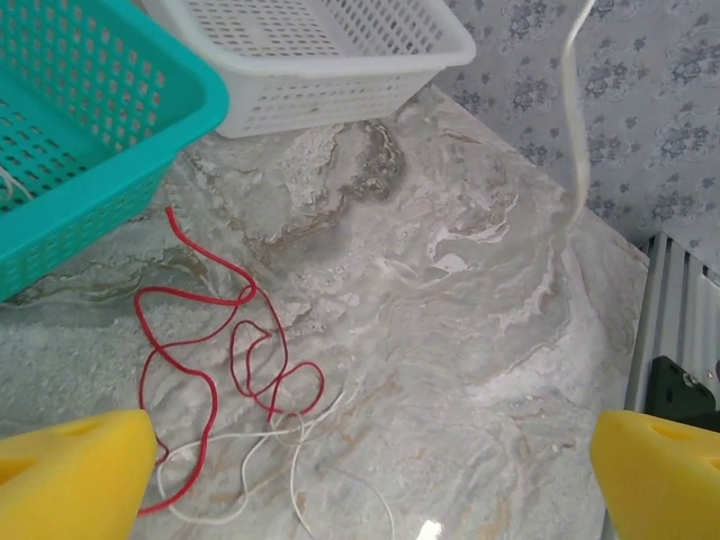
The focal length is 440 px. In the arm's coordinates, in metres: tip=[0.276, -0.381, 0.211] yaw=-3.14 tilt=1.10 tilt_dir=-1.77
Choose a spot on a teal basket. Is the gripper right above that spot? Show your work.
Teal basket: pixel (104, 96)
Going straight down, the gripper lands at: (242, 522)
Offset right in the image ≈ -0.137 m
Offset up in the image ≈ 0.229 m
Image right, in the arm's axes = (cos(yaw), sin(yaw)) = (cos(-3.14), sin(-3.14)) = (-1.000, -0.002)
Image up, in the arm's axes = (-sin(yaw), cos(yaw)) = (0.002, -1.000)
Move = offset right × image right + offset up × image up = -0.137 × (-1.000, -0.002) + 0.229 × (0.002, -1.000) = (0.137, -0.229) m
Goal = tip + move = (0.276, -0.381) + (0.137, -0.229) = (0.413, -0.610) m
Distance to move = √(0.137² + (-0.229)²) = 0.267 m
Lined up (within 0.02 m)? 0.267 ≥ 0.02, so no
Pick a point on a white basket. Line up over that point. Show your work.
White basket: pixel (300, 62)
Going straight down, the gripper lands at: (242, 522)
Offset right in the image ≈ -0.022 m, ignoring height (the point only appears right of the landing spot because of the viewpoint)
Offset up in the image ≈ 0.250 m
Image right, in the arm's axes = (cos(yaw), sin(yaw)) = (cos(-3.14), sin(-3.14)) = (-1.000, -0.002)
Image up, in the arm's axes = (-sin(yaw), cos(yaw)) = (0.002, -1.000)
Move = offset right × image right + offset up × image up = -0.022 × (-1.000, -0.002) + 0.250 × (0.002, -1.000) = (0.022, -0.250) m
Goal = tip + move = (0.276, -0.381) + (0.022, -0.250) = (0.298, -0.631) m
Distance to move = √(0.022² + (-0.250)²) = 0.251 m
Lined up already (within 0.02 m)? 0.251 ≥ 0.02, so no
